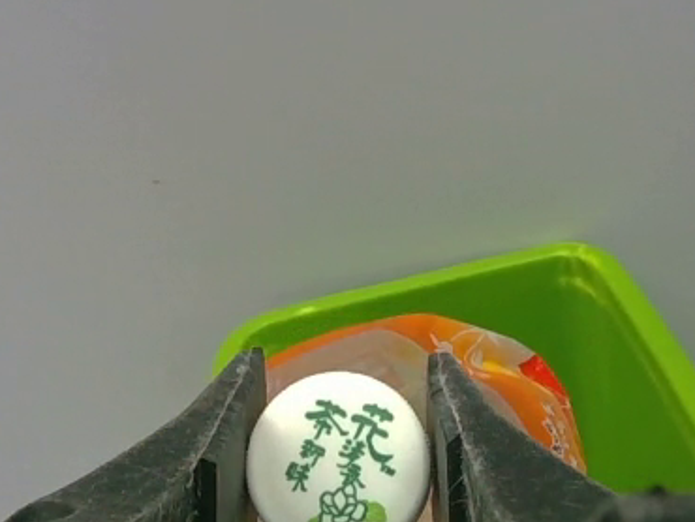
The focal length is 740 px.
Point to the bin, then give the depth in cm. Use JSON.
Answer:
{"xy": [660, 365], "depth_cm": 41.0}

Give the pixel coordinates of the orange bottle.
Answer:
[500, 385]

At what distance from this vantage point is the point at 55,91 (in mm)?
526

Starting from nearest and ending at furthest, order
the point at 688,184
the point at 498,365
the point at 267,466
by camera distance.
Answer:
1. the point at 267,466
2. the point at 498,365
3. the point at 688,184

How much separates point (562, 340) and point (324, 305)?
0.188 m

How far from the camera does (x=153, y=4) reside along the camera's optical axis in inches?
19.42

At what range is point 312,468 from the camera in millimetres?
119

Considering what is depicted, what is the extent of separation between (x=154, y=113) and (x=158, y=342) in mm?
202

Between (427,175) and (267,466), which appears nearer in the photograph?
(267,466)

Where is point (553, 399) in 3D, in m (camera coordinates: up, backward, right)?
(-0.038, -0.199, 0.056)

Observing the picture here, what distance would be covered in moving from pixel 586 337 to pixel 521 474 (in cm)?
48.7

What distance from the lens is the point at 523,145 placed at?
20.42 inches

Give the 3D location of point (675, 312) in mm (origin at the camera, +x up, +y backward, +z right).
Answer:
(-41, -575, 262)

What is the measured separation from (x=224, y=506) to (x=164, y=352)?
0.554 metres

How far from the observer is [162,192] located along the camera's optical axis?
1.827 ft

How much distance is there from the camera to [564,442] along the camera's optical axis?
194 millimetres

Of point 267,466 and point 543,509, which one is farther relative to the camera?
point 267,466

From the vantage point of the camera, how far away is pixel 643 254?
0.551 m

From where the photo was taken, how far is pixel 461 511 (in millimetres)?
97
